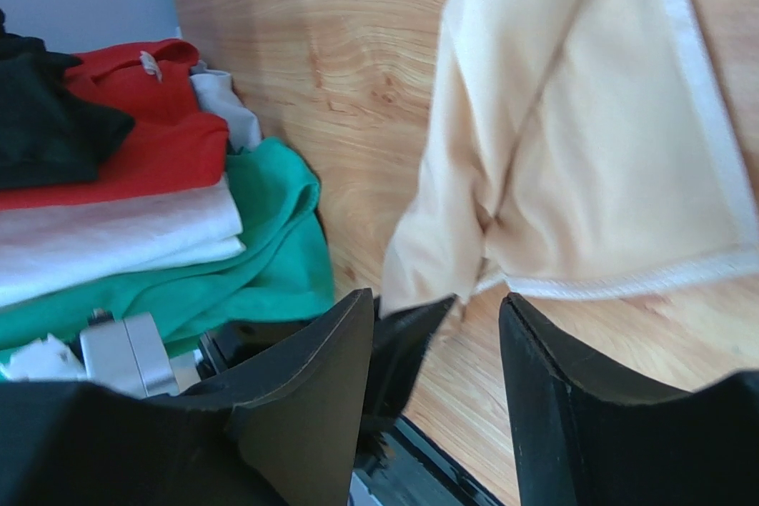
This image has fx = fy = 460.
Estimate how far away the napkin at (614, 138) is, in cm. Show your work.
True span ~ 13.3 cm
Edge pixels: (423, 153), (732, 130)
Span in the image = sqrt((732 - 423)**2 + (153 - 130)**2) = 310 px
Distance = focal length * true span / span in the image = 460 * 13.3 / 310 = 19.7 cm
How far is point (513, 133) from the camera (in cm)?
22.1
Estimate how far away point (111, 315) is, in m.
0.346
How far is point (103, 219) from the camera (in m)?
0.350
